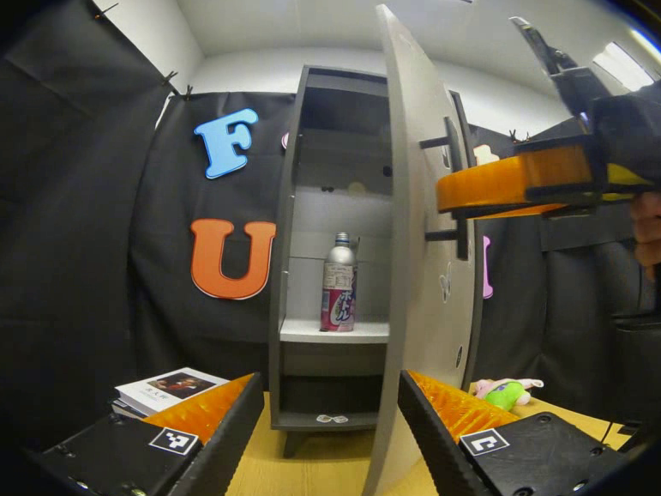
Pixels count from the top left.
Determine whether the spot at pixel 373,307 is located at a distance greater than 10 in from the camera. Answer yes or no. Yes.
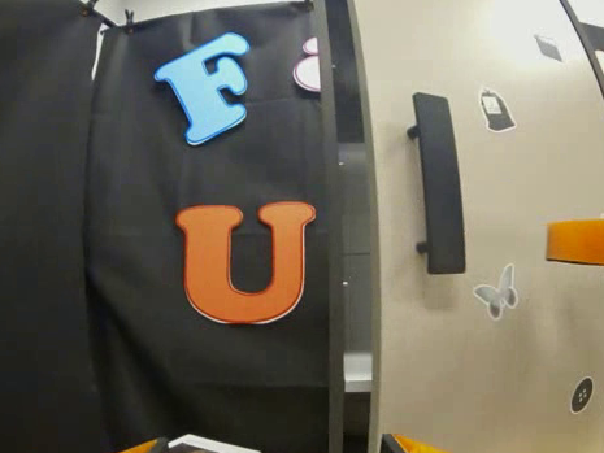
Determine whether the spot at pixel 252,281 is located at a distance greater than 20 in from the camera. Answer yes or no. Yes.
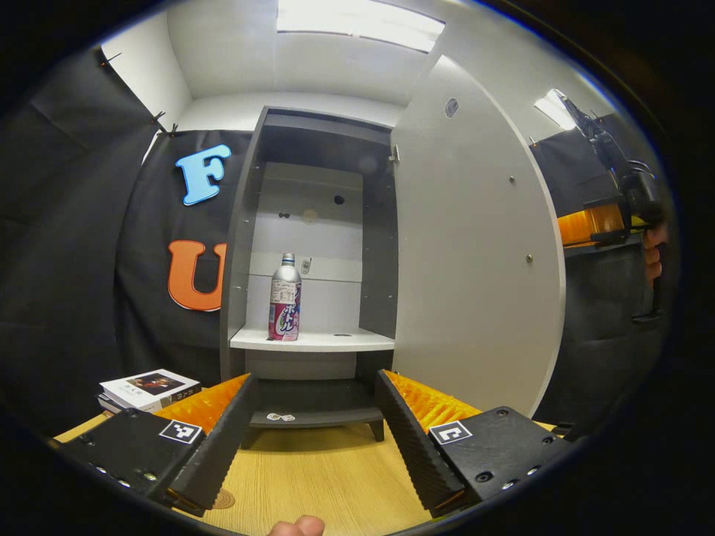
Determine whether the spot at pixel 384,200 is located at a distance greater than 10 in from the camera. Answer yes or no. Yes.
